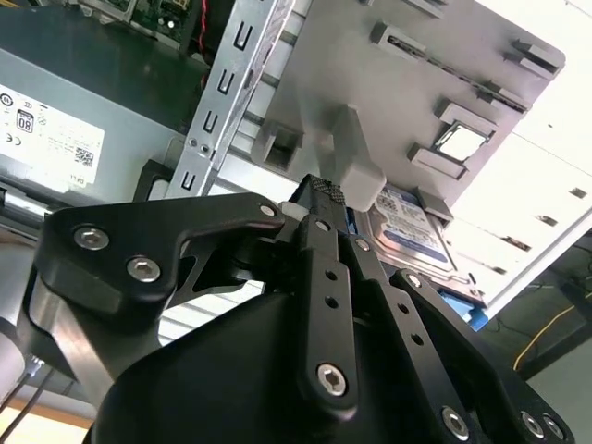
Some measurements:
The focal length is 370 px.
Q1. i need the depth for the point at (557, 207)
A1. Close to 39.7 cm.

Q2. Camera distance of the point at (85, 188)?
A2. 22.3 cm, roughly.

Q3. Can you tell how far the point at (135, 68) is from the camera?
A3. Roughly 24.3 cm.

